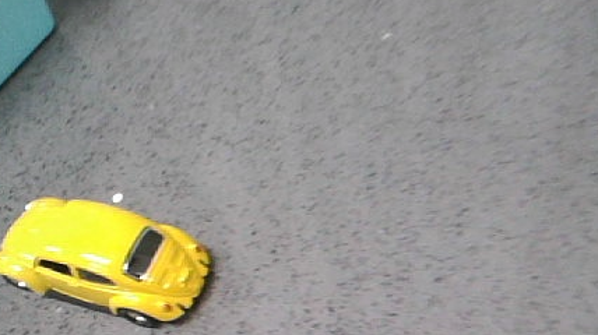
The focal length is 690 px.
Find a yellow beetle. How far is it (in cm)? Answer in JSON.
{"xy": [102, 254], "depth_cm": 31.0}
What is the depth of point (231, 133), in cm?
39.3
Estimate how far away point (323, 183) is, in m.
0.365
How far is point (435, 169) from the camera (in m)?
0.361
